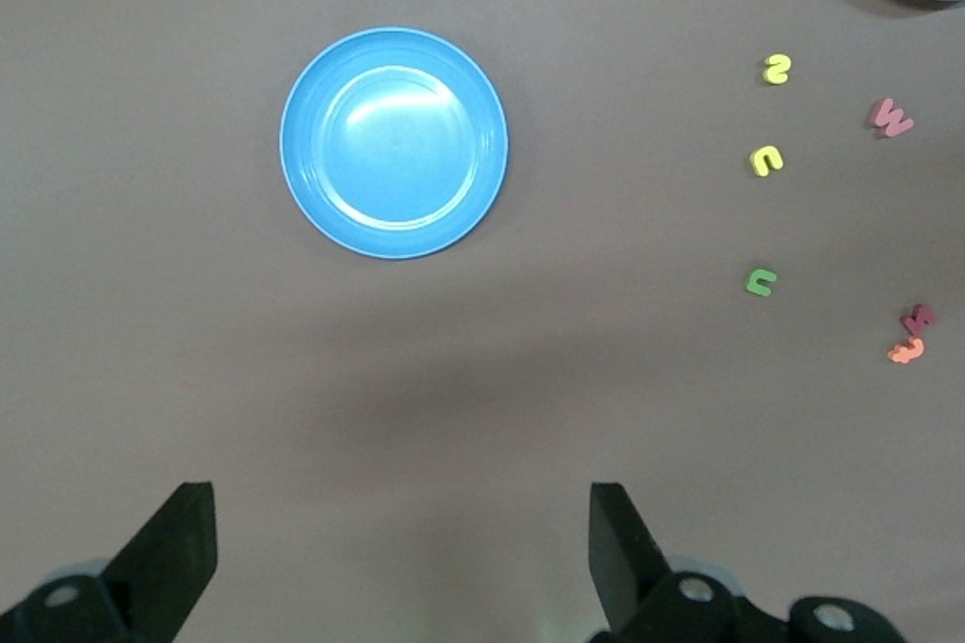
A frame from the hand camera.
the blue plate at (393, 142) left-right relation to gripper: left
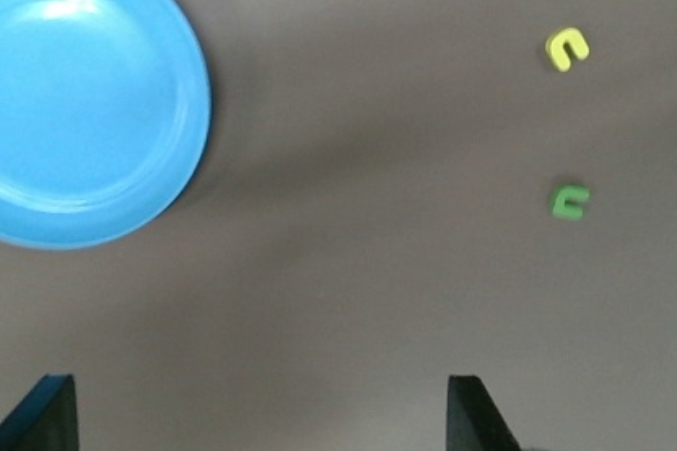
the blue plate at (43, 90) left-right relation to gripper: left
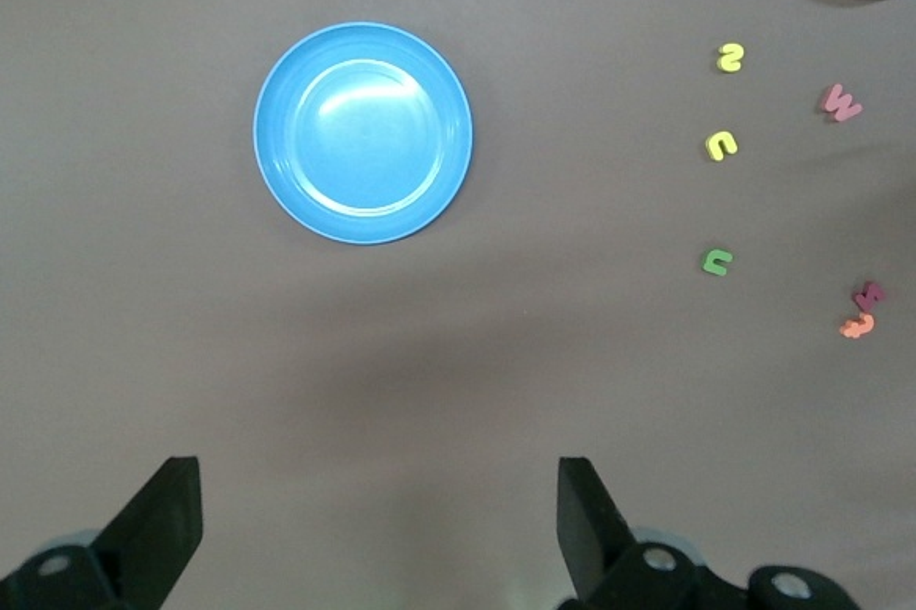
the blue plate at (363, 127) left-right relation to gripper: left
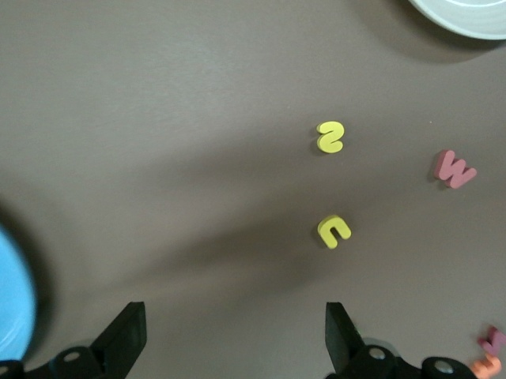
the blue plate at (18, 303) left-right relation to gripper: left
